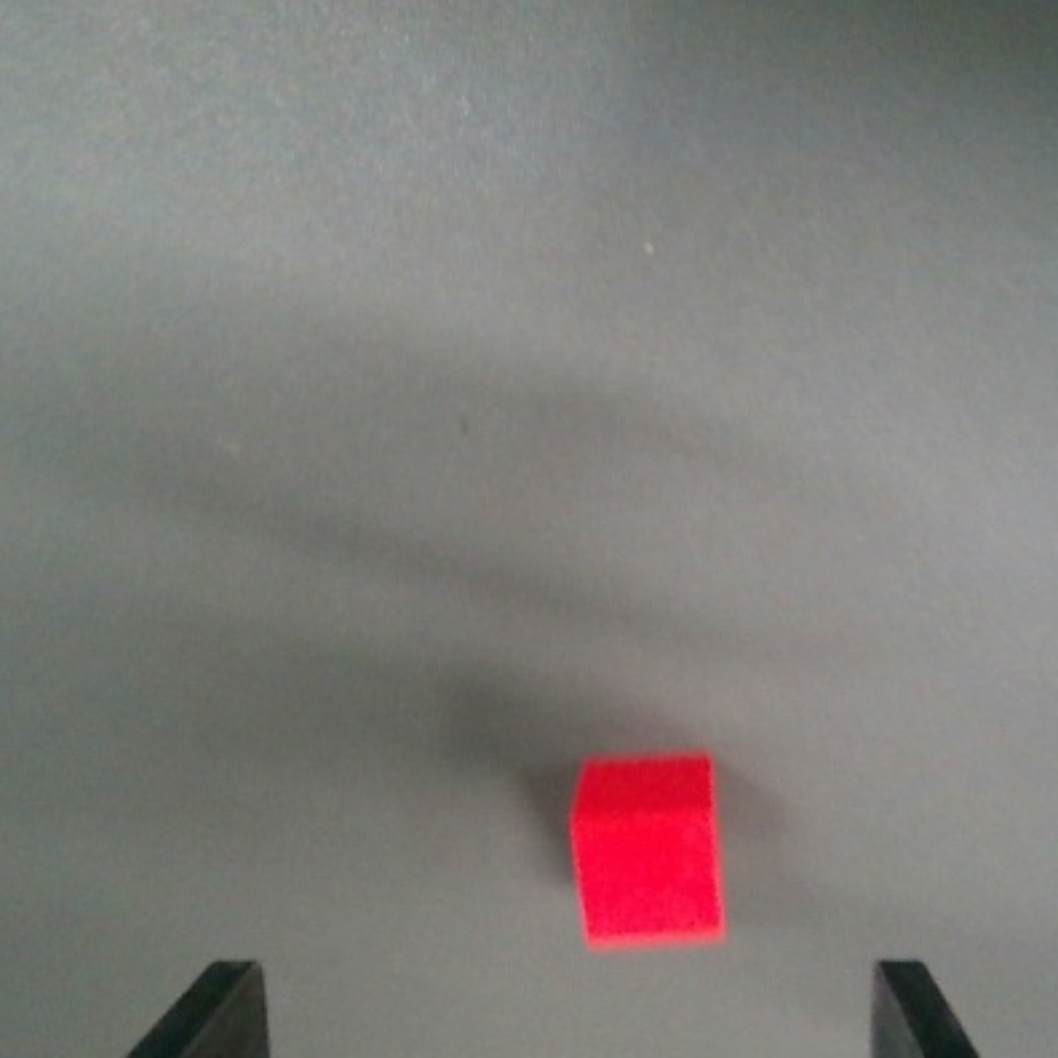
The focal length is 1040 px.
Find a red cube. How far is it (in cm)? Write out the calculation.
Pixel: (650, 850)
Endpoints: (640, 757), (652, 946)
Apparent span = sqrt((652 - 640)^2 + (946 - 757)^2) = 189 px
Real span: about 4.9 cm
Depth = focal length * real span / apparent span = 1040 * 4.9 / 189 = 27.0 cm
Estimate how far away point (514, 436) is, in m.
0.259
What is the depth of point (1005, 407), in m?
0.250
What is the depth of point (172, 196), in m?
0.247
